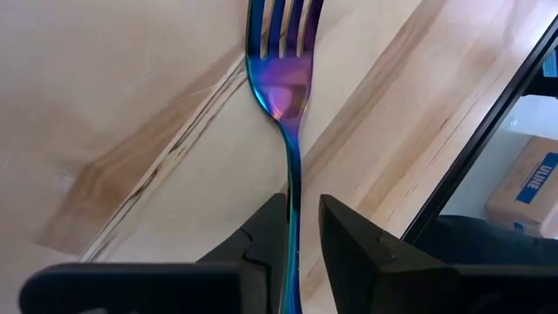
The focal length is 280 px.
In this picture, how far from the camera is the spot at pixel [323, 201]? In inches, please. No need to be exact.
4 in.
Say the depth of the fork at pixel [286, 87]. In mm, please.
94 mm.
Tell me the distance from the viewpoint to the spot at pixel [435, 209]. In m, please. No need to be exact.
0.17 m.
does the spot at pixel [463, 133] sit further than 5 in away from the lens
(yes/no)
Yes.
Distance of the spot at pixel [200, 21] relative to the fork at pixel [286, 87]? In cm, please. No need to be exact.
3 cm.
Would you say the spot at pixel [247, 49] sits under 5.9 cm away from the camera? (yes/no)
No.
